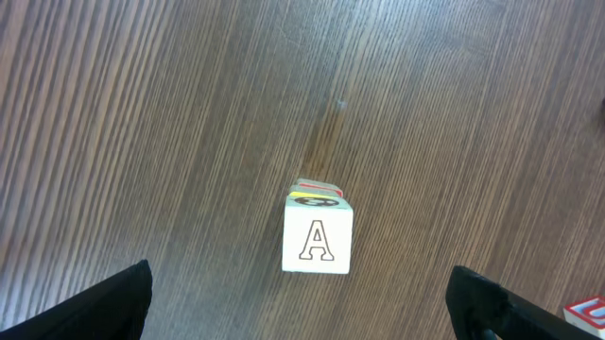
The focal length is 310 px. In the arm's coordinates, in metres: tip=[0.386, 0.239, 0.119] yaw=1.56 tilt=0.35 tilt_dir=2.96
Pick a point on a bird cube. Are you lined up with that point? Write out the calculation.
Bird cube: pixel (318, 216)
Going straight down, the gripper lands at: (293, 237)
Offset right in the image ≈ 0.011 m
Offset up in the image ≈ 0.010 m
Image right, in the arm's axes = (cos(yaw), sin(yaw)) = (cos(1.56), sin(1.56)) = (0.011, 1.000)
Image up, in the arm's axes = (-sin(yaw), cos(yaw)) = (-1.000, 0.011)
Move = offset right * image right + offset up * image up = 0.011 * (0.011, 1.000) + 0.010 * (-1.000, 0.011) = (-0.010, 0.011) m
New position = tip + move = (0.386, 0.239) + (-0.010, 0.011) = (0.376, 0.250) m
Distance to move = sqrt((-0.010)^2 + 0.011^2) = 0.015 m
Lined up (within 0.02 m)? 0.015 < 0.02, so yes
